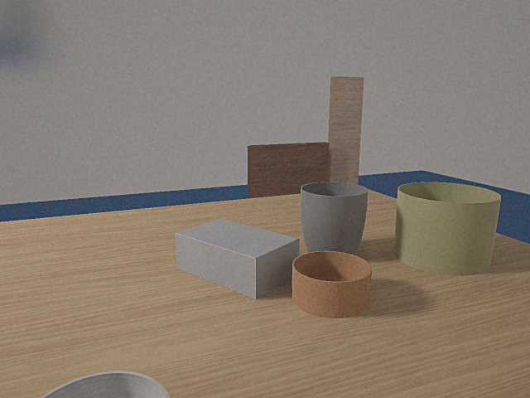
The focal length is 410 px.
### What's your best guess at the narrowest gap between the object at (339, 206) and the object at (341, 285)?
5.4 cm.

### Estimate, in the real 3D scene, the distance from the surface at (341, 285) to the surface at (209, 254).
17.2 cm.

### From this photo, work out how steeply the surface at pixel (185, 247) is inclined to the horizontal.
90°.

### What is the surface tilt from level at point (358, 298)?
89°.

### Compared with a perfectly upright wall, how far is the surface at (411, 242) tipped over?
1°.

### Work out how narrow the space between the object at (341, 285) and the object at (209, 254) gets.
1.9 cm.

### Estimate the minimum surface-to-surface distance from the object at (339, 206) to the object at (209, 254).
5.0 cm.

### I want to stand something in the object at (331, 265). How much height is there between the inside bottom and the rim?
3.3 cm.

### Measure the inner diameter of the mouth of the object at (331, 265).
8.5 cm.

